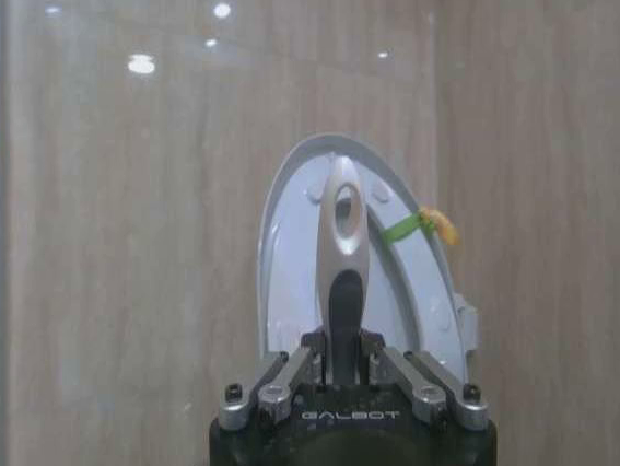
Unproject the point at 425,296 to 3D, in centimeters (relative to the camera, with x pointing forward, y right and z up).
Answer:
(64.2, 21.4, -8.9)

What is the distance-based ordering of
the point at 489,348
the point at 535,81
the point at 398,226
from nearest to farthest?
1. the point at 398,226
2. the point at 535,81
3. the point at 489,348

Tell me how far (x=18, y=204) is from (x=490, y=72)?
1110 mm

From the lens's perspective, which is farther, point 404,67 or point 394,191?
point 404,67

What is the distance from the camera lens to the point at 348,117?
3.238 ft

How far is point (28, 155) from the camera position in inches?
27.87

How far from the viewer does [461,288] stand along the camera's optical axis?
1.024 m

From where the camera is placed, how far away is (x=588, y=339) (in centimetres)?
70.9

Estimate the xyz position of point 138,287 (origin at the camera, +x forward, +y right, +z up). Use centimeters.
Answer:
(77.4, -36.5, -8.7)

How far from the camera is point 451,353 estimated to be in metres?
0.630

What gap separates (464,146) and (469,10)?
29.1 centimetres

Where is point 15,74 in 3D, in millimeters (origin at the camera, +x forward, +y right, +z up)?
(704, -561, 227)

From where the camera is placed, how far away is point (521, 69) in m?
0.851

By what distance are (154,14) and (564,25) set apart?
913 millimetres

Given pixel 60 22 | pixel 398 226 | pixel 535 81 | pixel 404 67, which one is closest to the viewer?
pixel 398 226

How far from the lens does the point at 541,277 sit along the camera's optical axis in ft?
2.628

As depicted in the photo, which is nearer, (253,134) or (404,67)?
(253,134)

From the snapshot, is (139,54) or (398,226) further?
(139,54)

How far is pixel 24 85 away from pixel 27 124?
0.182ft

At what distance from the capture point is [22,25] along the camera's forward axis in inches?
27.86

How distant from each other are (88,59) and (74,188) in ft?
0.660

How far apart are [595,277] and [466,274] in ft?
1.120

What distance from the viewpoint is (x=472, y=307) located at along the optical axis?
3.208ft
